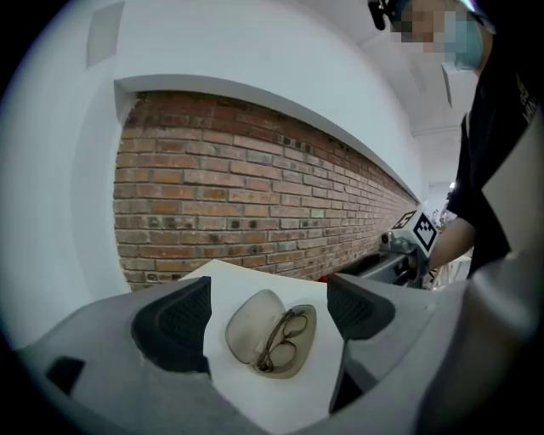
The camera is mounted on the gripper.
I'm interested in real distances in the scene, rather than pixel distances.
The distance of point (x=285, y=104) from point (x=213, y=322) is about 74.6 centimeters.
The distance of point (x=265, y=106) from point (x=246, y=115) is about 9.2 centimeters.
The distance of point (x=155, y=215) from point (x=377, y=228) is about 176.6 centimeters.
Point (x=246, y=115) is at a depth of 48.0 centimeters.
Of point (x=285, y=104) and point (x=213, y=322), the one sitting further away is point (x=285, y=104).
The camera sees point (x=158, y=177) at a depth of 37.0 centimeters.
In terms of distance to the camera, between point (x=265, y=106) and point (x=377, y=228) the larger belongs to point (x=377, y=228).
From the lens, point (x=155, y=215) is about 37.9 centimeters away.
